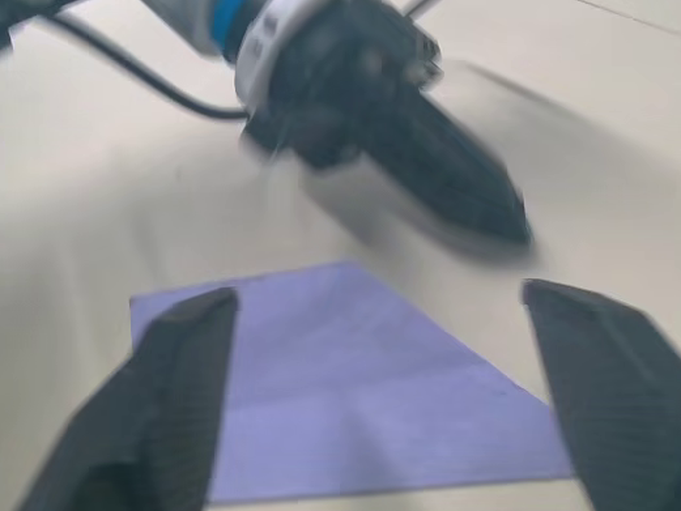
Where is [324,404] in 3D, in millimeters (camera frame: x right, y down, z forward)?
(-5, 47, 164)

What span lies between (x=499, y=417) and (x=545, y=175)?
0.349 ft

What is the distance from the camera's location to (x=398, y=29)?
0.173 m

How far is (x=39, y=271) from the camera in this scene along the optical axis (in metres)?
0.231

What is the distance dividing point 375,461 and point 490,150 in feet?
0.463

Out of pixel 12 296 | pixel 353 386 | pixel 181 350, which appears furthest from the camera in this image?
pixel 12 296

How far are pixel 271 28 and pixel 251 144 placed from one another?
47mm

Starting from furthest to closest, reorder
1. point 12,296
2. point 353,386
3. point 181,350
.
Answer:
point 12,296
point 353,386
point 181,350

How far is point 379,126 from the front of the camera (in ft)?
0.590

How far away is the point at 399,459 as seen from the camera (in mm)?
149

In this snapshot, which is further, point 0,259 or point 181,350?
point 0,259

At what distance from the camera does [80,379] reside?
189 millimetres

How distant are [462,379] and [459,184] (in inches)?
2.67

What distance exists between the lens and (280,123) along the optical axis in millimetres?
186

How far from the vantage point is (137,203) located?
0.810 ft

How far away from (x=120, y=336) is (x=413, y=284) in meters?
0.114

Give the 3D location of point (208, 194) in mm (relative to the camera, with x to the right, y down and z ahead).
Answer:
(-62, -29, 240)

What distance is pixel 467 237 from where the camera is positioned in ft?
0.646

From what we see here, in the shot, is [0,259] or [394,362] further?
[0,259]

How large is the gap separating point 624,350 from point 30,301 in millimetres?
228

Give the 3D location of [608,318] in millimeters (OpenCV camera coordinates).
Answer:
(40, 9, 77)

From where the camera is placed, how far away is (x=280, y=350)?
0.180 meters
